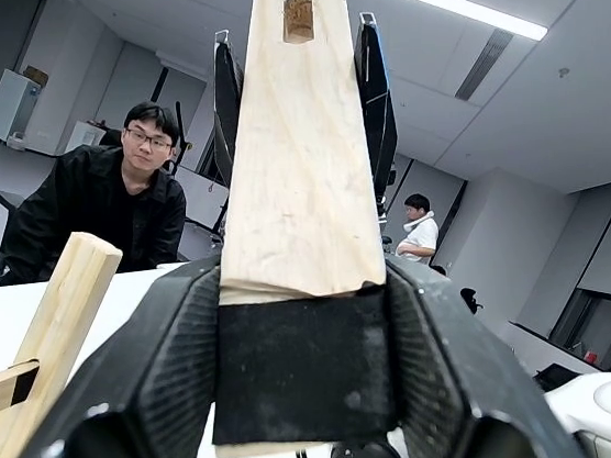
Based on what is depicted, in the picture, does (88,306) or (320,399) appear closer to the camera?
(320,399)

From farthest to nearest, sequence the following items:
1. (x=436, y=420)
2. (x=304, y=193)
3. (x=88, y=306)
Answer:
(x=88, y=306), (x=304, y=193), (x=436, y=420)

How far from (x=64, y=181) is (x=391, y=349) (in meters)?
1.395

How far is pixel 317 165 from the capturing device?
91mm

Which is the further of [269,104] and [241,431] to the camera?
[269,104]

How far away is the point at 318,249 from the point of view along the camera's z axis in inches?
3.13

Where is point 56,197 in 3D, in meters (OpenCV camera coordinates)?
(-0.847, -0.107, 1.162)

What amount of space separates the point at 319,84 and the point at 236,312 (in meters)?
0.073

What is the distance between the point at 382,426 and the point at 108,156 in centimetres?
143.5

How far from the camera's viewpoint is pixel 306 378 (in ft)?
0.235

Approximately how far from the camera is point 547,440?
48 millimetres

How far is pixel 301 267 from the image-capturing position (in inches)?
3.07

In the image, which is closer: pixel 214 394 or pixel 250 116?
pixel 214 394

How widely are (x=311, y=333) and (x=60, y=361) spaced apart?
0.689 feet

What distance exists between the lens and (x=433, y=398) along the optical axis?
0.059m

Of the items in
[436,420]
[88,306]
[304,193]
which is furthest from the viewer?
[88,306]

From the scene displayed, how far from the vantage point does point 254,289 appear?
0.077m

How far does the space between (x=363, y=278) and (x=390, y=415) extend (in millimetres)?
30

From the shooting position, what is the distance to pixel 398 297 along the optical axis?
2.82 inches

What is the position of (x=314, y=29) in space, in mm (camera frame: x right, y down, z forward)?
(3, -67, 116)

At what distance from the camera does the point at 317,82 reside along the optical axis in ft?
0.345

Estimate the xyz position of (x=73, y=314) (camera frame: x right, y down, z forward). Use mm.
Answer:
(-146, 54, 210)

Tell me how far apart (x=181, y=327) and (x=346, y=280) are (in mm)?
36
